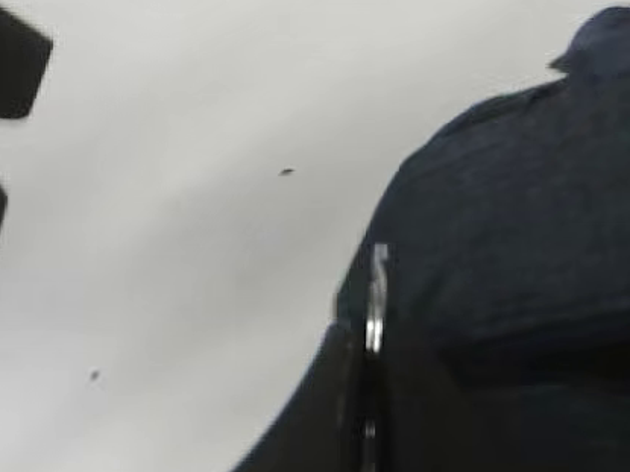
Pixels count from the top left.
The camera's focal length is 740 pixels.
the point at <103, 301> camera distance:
0.386m.
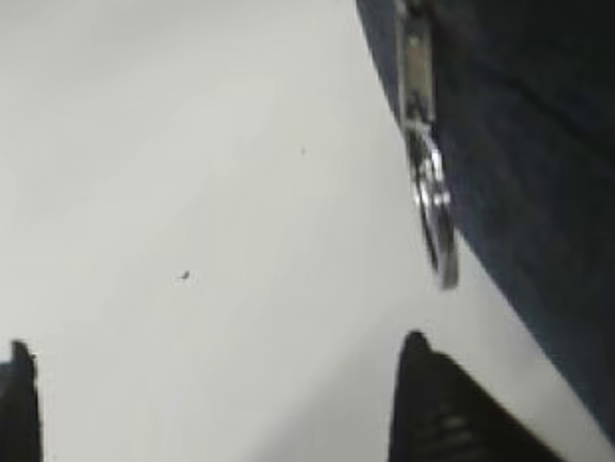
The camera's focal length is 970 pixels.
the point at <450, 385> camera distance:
0.109m.
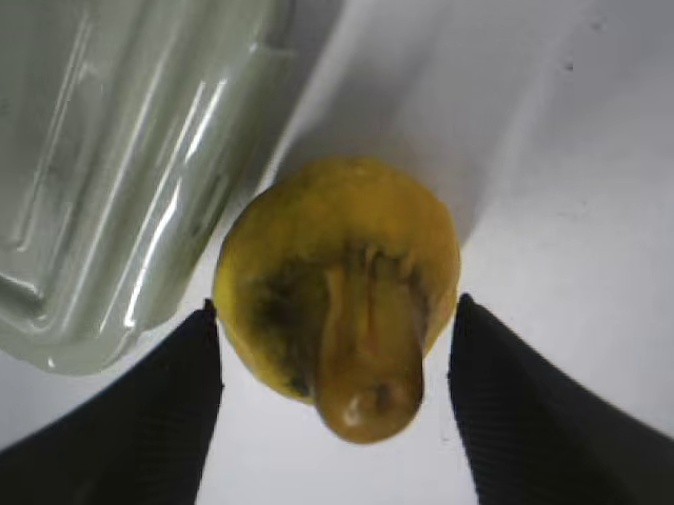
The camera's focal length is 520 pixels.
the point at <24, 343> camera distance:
0.143m.
